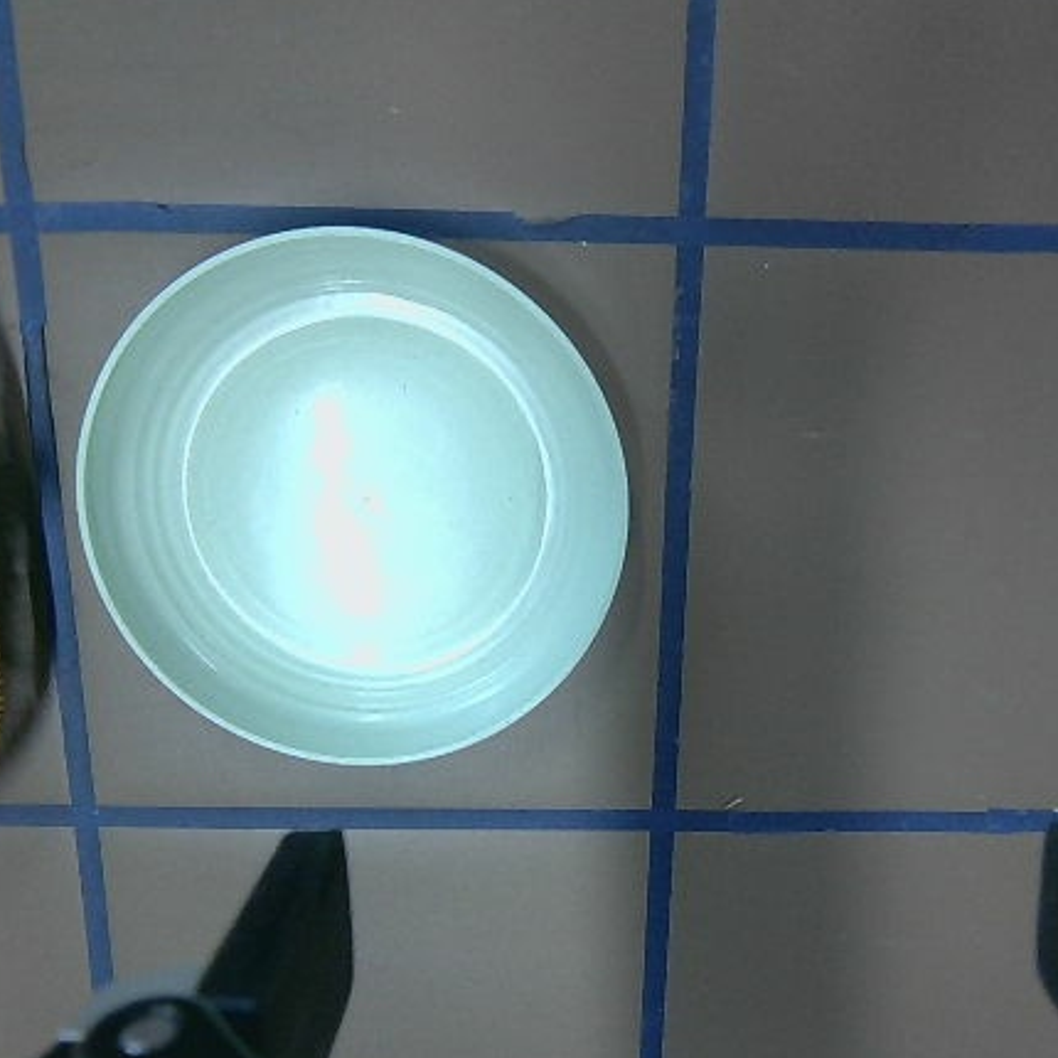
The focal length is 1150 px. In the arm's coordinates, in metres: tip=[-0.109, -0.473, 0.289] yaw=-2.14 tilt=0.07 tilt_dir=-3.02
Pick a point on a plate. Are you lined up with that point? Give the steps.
Plate: pixel (353, 483)
Going straight down, the gripper lands at: (624, 487)
Error right in the image: about -0.100 m
Error up in the image: about 0.001 m
Image right, in the arm's axes = (cos(yaw), sin(yaw)) = (cos(-2.14), sin(-2.14)) = (-0.539, -0.842)
Image up, in the arm's axes = (-sin(yaw), cos(yaw)) = (0.842, -0.539)
Move = error right * image right + error up * image up = -0.100 * (-0.539, -0.842) + 0.001 * (0.842, -0.539) = (0.055, 0.084) m
Goal = tip + move = (-0.109, -0.473) + (0.055, 0.084) = (-0.054, -0.389) m
Length of the move = sqrt(0.055^2 + 0.084^2) = 0.100 m
Lined up (within 0.02 m)? 0.100 >= 0.02, so no
